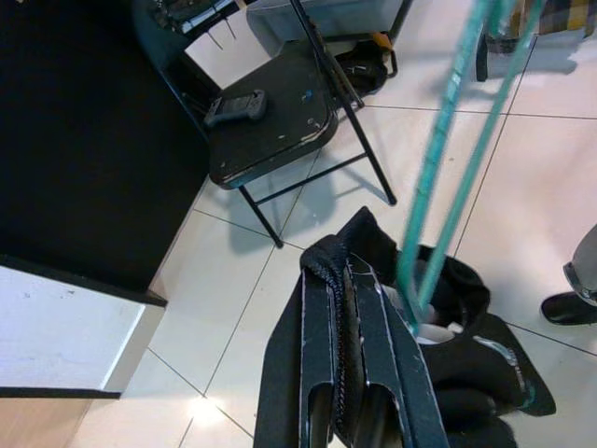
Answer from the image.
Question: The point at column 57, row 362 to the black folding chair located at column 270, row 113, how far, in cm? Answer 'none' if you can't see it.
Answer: 91.8 cm

